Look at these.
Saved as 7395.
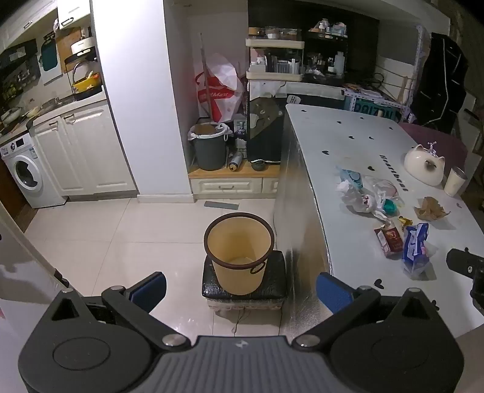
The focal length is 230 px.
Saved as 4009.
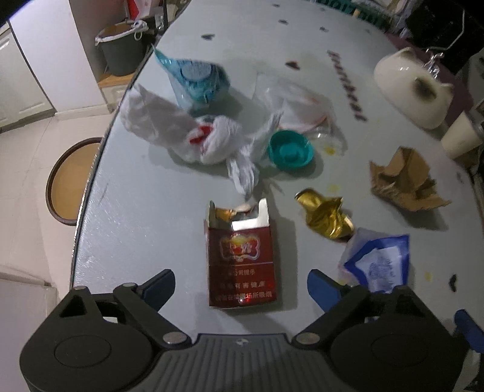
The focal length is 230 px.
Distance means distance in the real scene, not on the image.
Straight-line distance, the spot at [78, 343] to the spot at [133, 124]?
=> approx. 182 millimetres
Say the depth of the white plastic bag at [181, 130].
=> approx. 187 millimetres
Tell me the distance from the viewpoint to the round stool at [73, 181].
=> approx. 525 millimetres
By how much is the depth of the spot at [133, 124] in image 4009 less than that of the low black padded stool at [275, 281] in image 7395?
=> 755 millimetres
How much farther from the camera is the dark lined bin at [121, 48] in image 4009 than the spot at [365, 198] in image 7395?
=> 216 millimetres
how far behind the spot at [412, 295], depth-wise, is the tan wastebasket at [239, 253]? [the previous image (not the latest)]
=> approx. 915 millimetres
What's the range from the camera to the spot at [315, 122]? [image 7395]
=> approx. 962 millimetres
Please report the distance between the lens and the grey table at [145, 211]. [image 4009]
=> approx. 205 millimetres
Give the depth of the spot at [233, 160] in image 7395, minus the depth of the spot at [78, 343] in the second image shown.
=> 1477 millimetres
